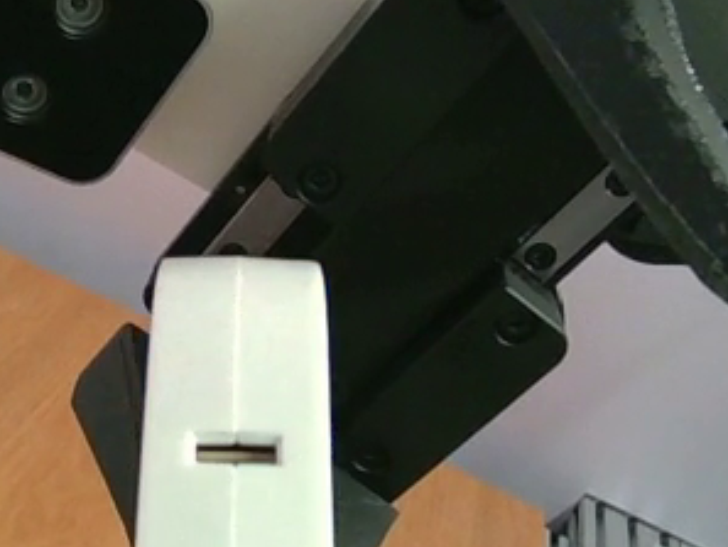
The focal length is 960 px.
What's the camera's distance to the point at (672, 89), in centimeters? Around 10.3 cm.
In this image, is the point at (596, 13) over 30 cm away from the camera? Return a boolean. False
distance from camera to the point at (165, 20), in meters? Looks like 0.153 m.
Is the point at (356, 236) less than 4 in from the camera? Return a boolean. False
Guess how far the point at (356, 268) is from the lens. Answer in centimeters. I'd say 17.8 cm.
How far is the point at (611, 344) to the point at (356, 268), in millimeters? The distance is about 662 mm.
